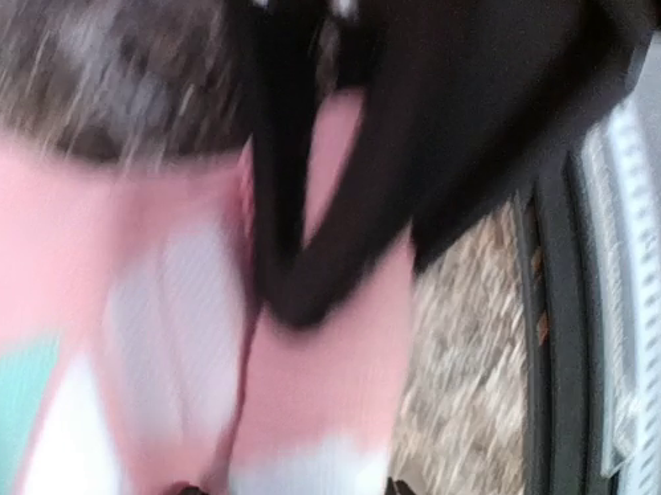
Compute the depth of the point at (451, 179) in camera coordinates. Answer in inches.
2.5
Taking depth into account, what's the distance between the point at (96, 373) and the point at (639, 207) (inches)?
9.4
The point at (329, 451) is how far from the camera (inches)?
3.0
Less than 14 inches from the camera: is that where the point at (554, 268) is?
yep
Could you estimate how far the point at (639, 207) is from the camera (inches)?
7.7
What distance separates the point at (96, 373) from the camera (inches)?
3.2
how far away is the point at (39, 11) from the camera in this shot
Answer in inches.
3.5
